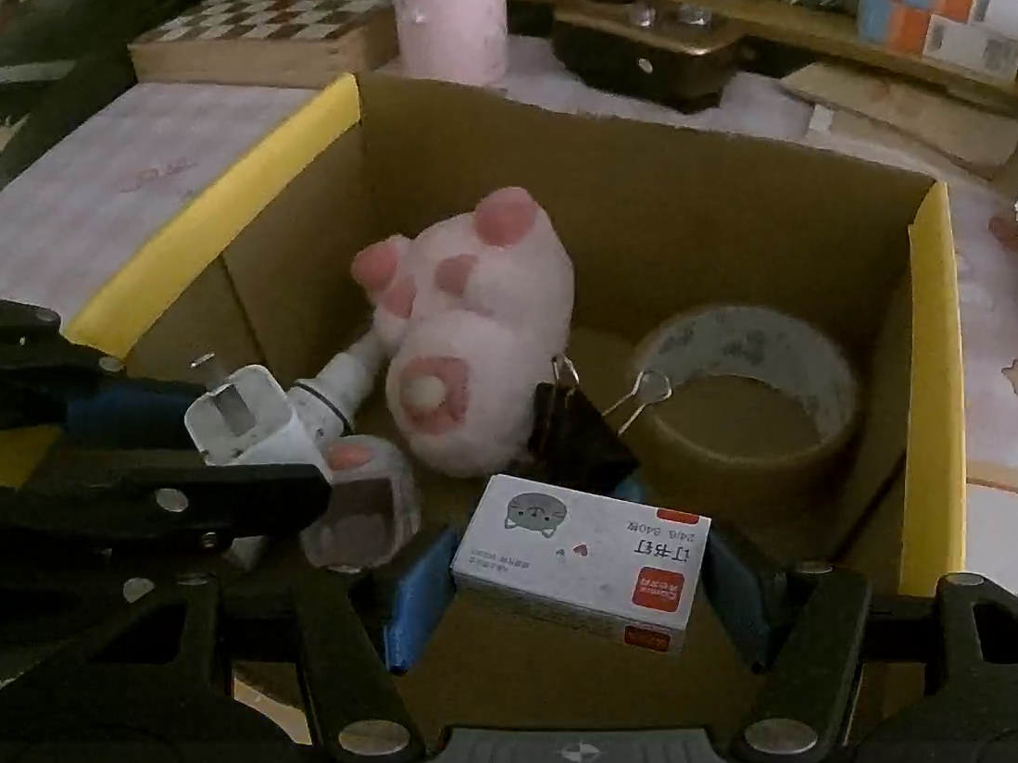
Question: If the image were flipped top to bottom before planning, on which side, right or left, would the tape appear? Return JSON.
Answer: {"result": "right"}

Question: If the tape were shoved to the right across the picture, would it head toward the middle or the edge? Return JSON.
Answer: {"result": "the edge"}

